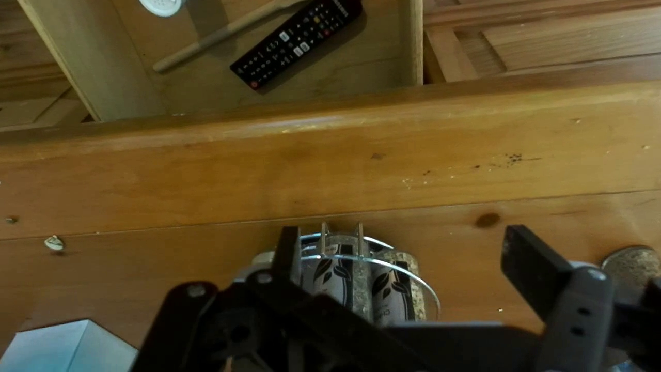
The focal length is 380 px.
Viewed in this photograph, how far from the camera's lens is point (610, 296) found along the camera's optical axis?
103 millimetres

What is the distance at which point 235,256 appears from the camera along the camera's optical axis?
13.31 inches

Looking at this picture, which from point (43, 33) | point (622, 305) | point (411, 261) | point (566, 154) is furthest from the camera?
point (43, 33)

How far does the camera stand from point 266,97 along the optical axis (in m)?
0.477

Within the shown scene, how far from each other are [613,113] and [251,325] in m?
0.245

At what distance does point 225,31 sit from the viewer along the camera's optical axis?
440mm

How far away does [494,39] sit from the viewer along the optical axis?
40.8 centimetres

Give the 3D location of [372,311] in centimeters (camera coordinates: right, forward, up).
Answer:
(2.7, 25.5, -8.3)

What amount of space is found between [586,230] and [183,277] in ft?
1.167

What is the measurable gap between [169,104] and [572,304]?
516mm

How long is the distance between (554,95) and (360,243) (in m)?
0.157

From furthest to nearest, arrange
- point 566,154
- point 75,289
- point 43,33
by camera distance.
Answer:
1. point 75,289
2. point 43,33
3. point 566,154

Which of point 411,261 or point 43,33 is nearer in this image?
point 411,261

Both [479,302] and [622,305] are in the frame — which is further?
[479,302]

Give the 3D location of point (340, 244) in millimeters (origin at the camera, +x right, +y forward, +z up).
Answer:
(5, 277, -40)

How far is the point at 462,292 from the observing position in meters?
0.371

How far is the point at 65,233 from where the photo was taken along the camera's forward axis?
322 mm

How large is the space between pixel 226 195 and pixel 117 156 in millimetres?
78

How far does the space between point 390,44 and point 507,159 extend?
230 millimetres

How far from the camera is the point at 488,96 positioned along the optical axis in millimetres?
236

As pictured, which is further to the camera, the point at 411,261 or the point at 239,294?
the point at 411,261

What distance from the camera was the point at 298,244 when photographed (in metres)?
0.143

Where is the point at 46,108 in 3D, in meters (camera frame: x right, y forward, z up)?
(-0.337, 0.447, 0.095)
